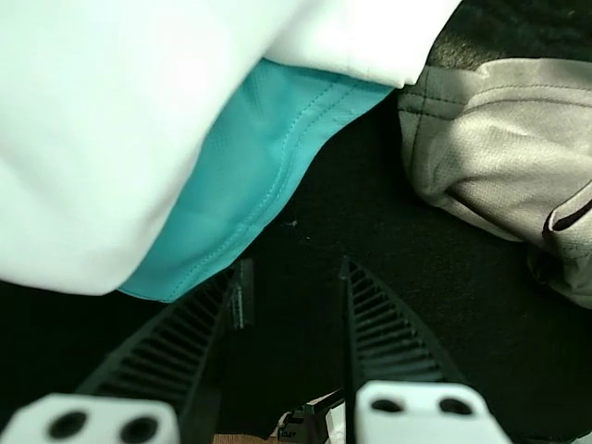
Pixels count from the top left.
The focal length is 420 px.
pixel x=427, y=120 depth value (inches) = 6.8
measured depth of pixel x=332, y=207 (inches) = 7.7
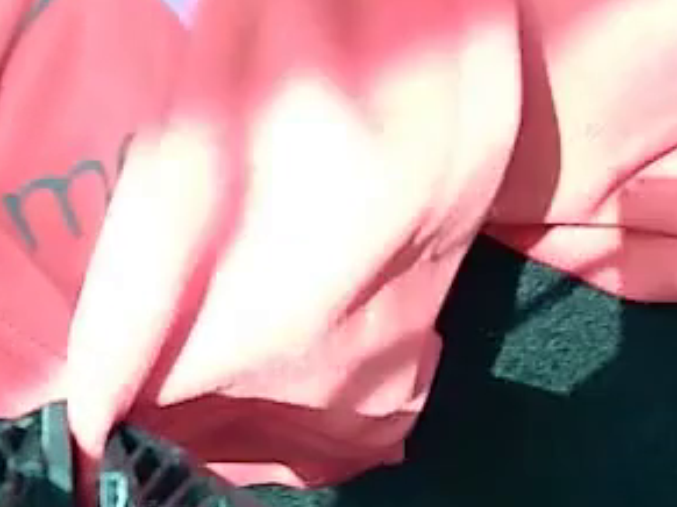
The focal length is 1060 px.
pixel x=526, y=473 depth value (inches) = 9.0
measured depth of pixel x=257, y=94 (inches) = 5.7
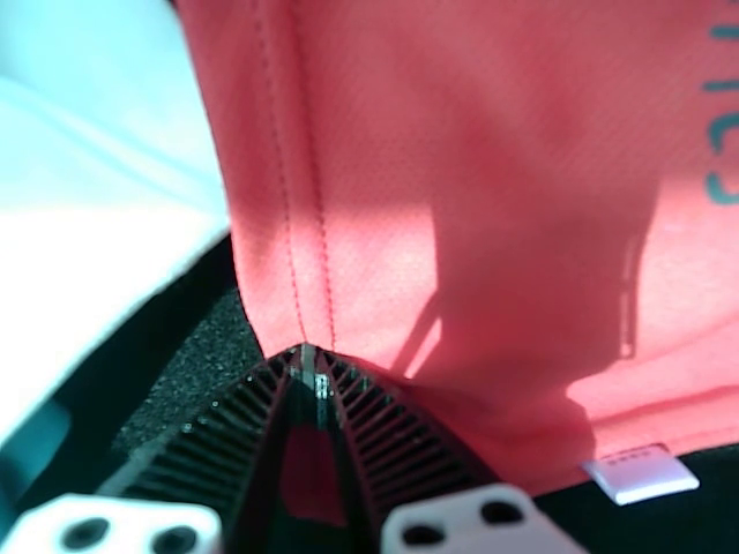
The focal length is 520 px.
pixel x=352, y=349 depth value (inches) = 4.6
measured depth of pixel x=659, y=31 (inches) = 3.7
